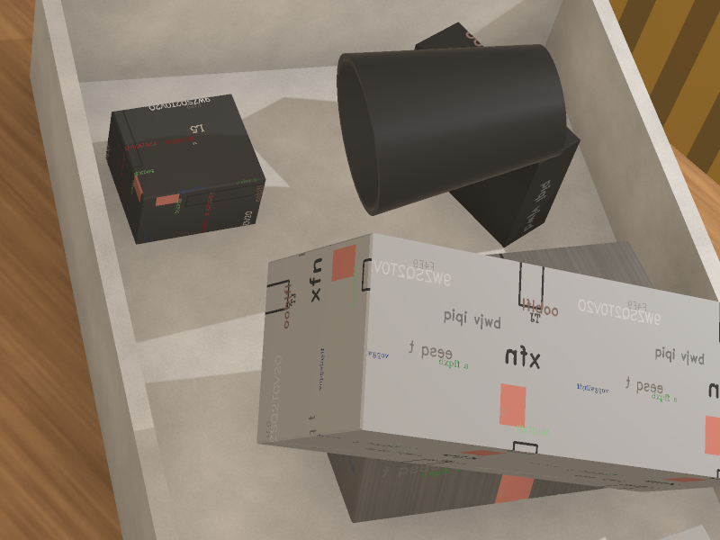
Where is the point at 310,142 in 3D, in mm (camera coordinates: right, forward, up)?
(-26, 1034, 68)

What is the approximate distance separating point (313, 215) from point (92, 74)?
0.463ft

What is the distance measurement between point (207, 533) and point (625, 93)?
0.320m

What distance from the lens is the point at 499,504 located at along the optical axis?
92.5 centimetres

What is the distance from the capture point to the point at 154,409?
0.920m

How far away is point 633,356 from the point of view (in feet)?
2.615

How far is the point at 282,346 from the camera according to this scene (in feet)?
2.547

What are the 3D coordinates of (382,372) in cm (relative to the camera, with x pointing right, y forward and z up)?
(0.8, 72.7, -3.8)

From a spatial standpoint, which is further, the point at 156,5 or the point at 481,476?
the point at 156,5

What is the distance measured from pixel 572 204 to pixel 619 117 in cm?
5.7

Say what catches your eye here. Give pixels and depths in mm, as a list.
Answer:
- box [490, 367]: 755 mm

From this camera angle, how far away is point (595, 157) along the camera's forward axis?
3.445 ft

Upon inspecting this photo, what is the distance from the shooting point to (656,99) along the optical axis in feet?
4.370

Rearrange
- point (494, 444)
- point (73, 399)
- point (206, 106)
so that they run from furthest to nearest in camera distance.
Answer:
1. point (206, 106)
2. point (73, 399)
3. point (494, 444)

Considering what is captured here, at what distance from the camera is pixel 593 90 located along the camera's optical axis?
104.4 centimetres

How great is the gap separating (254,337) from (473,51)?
176 mm

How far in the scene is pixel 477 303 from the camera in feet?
2.482

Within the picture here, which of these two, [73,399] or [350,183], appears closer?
[73,399]
